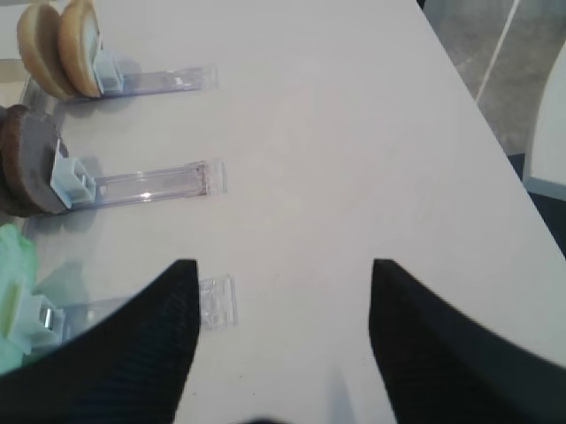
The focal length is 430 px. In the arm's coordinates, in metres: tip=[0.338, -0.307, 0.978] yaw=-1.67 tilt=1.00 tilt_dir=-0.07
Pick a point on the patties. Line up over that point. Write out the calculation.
Patties: pixel (26, 169)
Where the gripper would land: (297, 415)
Offset right in the image ≈ -0.198 m
Offset up in the image ≈ 0.157 m
Image right, in the arm's axes = (cos(yaw), sin(yaw)) = (cos(-1.67), sin(-1.67)) = (-0.099, -0.995)
Image up, in the arm's axes = (-sin(yaw), cos(yaw)) = (0.995, -0.099)
Move = offset right × image right + offset up × image up = -0.198 × (-0.099, -0.995) + 0.157 × (0.995, -0.099) = (0.176, 0.181) m
Target = tip + move = (0.338, -0.307) + (0.176, 0.181) = (0.514, -0.126) m
Length of the move = √(0.176² + 0.181²) = 0.252 m
Lined up already (within 0.02 m)? 0.252 ≥ 0.02, so no
